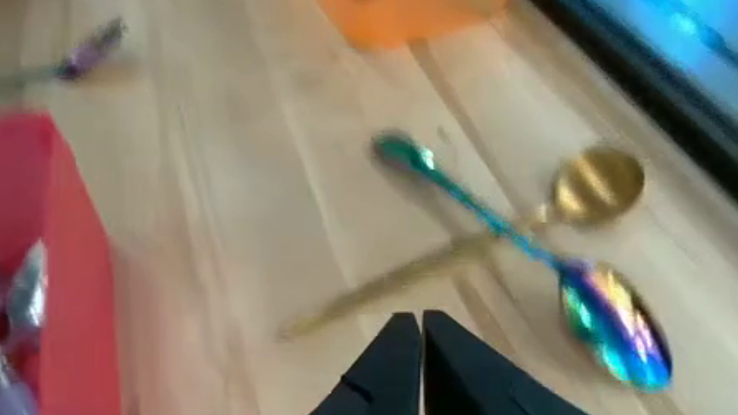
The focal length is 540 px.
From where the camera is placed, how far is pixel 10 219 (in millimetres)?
240

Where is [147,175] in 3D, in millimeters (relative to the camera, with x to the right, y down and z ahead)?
(-116, -17, 281)

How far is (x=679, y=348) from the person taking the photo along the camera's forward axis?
0.20 metres

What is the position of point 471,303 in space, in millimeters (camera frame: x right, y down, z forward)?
(43, 41, 223)

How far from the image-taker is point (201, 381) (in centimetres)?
20.5

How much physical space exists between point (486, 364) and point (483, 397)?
0.01m

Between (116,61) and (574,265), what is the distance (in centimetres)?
30.6

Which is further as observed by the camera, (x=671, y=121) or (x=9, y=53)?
(x=9, y=53)

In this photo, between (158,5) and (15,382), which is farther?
(158,5)

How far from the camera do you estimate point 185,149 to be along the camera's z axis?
29.4 cm

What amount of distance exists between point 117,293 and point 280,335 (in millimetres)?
78

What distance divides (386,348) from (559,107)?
0.25 meters

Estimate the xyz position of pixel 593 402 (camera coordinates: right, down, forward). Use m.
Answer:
(0.083, 0.072, 0.192)

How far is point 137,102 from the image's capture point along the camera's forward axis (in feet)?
1.06

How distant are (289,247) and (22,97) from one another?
214 mm

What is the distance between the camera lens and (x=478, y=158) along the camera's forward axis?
0.915 feet

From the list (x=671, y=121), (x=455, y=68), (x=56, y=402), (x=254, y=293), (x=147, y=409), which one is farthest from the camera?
(x=455, y=68)

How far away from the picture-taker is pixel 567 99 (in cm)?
30.6

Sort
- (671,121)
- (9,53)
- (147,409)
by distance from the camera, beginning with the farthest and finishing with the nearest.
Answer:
1. (9,53)
2. (671,121)
3. (147,409)

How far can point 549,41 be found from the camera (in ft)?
1.13

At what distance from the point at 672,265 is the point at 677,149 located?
76 mm

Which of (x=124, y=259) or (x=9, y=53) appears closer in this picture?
(x=124, y=259)

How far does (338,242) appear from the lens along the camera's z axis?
0.25 metres
